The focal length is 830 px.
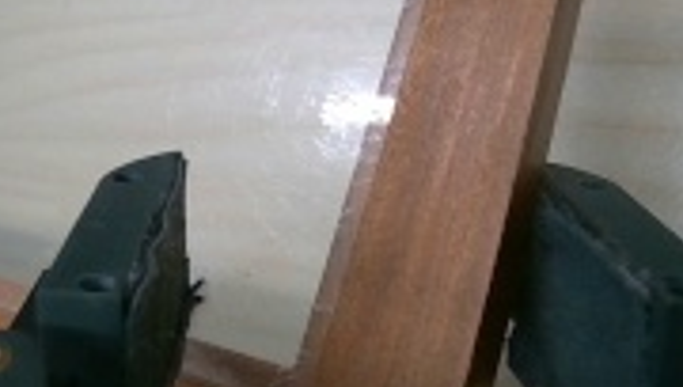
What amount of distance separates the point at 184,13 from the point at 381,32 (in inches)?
2.26

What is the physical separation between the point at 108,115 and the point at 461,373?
144 mm

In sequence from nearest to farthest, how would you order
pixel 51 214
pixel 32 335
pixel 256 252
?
pixel 32 335 → pixel 256 252 → pixel 51 214

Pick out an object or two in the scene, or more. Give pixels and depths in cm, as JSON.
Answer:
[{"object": "rail", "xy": [483, 55], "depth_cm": 9.3}]

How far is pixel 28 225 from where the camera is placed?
198 mm

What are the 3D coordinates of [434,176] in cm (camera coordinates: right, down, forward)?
(1.0, -0.2, 9.0)

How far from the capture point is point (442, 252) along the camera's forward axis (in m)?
0.086

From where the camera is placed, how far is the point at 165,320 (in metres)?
0.083

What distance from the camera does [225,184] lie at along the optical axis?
0.174 meters

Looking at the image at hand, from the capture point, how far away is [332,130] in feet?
0.546

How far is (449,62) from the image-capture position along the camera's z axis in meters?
0.094

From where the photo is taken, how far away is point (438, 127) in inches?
3.62

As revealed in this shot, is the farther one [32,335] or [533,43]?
[533,43]

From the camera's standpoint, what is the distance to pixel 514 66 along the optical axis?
90 millimetres

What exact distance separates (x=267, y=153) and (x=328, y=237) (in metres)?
0.026

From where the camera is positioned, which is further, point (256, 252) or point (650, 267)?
point (256, 252)

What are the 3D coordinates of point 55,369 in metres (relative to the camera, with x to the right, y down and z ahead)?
(-0.025, 0.015, 0.069)
